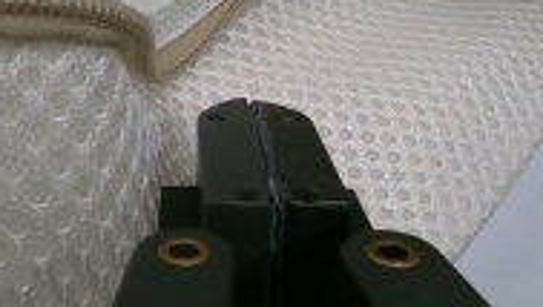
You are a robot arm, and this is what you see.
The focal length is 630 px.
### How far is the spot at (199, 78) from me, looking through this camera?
13.2 cm

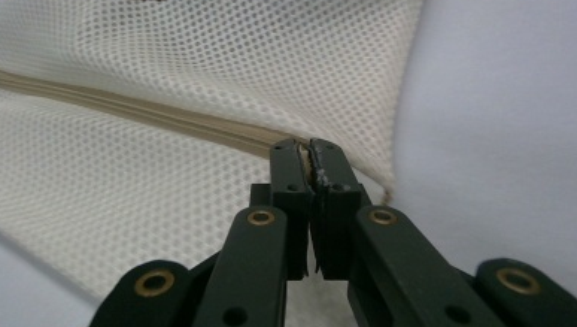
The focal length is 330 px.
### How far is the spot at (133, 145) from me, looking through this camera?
15.0 cm

